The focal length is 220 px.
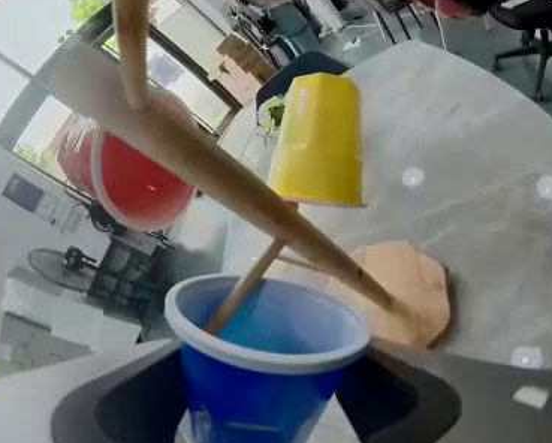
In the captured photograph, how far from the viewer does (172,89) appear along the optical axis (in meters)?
2.99

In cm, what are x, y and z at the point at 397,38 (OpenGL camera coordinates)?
(133.3, 198.7, -191.2)

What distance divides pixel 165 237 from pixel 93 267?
126.8 cm

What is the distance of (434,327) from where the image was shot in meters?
0.20

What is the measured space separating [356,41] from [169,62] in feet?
8.98

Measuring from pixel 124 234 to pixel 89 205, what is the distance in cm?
57.4

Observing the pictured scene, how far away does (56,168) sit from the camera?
6.654ft

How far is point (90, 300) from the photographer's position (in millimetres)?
2007

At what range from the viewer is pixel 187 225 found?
2751mm

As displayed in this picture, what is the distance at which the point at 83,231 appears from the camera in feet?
7.18

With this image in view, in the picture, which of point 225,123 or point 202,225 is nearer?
point 202,225

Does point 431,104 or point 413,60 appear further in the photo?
point 413,60

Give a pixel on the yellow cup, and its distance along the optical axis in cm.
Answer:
(319, 139), 11.7 cm

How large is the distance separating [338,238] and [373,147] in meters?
0.19

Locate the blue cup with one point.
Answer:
[264,376]

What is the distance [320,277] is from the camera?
0.34 meters

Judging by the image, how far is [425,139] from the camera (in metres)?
0.33

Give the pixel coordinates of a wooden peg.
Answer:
(243, 289)

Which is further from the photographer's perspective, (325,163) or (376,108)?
(376,108)

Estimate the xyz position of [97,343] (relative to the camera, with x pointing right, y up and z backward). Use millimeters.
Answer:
(-2013, -1392, -1932)
